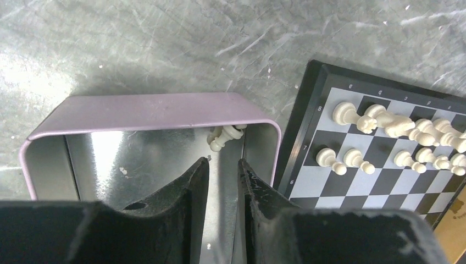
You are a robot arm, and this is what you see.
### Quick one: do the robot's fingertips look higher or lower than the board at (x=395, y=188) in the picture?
The robot's fingertips are higher in the picture.

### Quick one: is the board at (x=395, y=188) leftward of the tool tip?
no

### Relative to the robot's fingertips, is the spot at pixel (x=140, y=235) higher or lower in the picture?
The spot at pixel (x=140, y=235) is lower in the picture.

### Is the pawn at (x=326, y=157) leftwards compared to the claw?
no

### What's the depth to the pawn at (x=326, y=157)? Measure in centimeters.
The depth is 18.5 cm.

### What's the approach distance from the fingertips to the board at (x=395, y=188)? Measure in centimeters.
Roughly 3.2 cm ahead of the tips.

